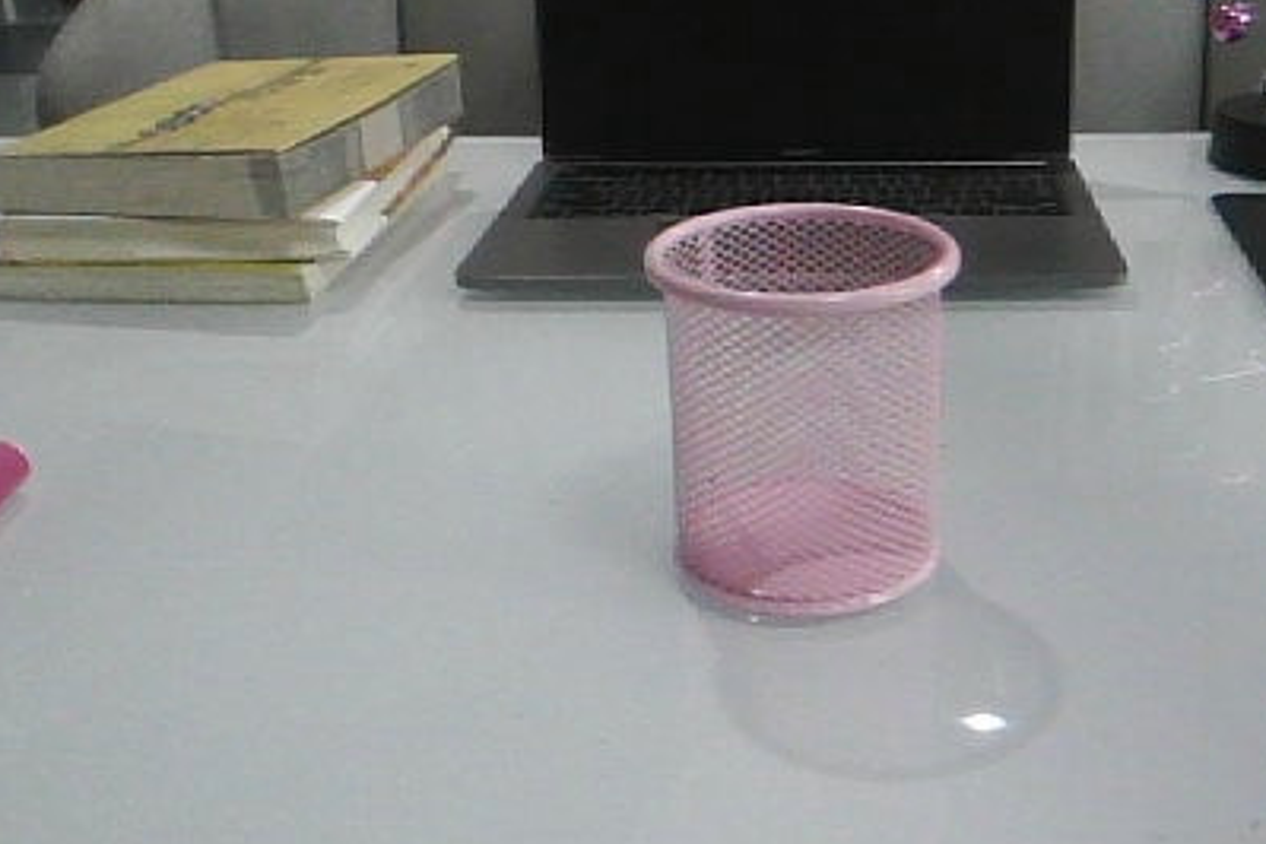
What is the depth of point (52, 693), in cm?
41.6
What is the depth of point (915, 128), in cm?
88.1
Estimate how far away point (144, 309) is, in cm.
69.7
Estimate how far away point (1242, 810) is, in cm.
36.9
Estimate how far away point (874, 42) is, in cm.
87.3
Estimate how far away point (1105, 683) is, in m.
0.42
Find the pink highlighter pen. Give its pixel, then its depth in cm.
(1, 471), 50.8 cm
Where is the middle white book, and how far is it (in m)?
(322, 233), 0.697 m
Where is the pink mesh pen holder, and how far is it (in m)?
(807, 331), 0.415 m
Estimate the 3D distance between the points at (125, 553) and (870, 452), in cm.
24.1
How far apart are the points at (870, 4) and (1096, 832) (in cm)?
60.8
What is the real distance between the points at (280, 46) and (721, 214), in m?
0.86
